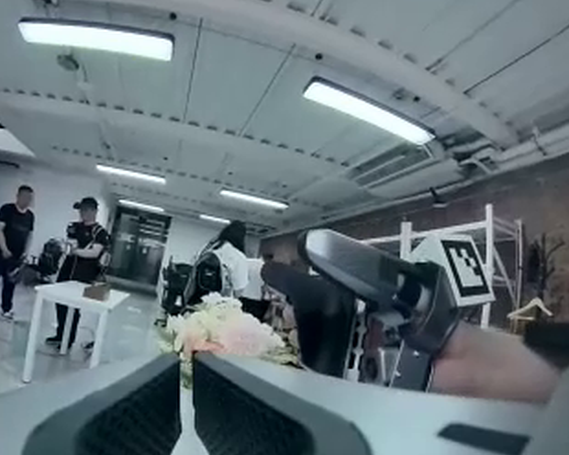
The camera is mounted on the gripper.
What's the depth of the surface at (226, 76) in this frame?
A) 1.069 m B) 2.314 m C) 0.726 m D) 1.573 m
B
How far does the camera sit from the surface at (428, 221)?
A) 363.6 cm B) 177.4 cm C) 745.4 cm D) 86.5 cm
A
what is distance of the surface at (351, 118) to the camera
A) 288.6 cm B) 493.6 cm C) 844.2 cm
A
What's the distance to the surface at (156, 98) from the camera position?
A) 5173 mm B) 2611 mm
B
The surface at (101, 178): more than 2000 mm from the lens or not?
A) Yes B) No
A
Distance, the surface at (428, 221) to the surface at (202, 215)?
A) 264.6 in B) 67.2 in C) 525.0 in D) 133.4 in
D
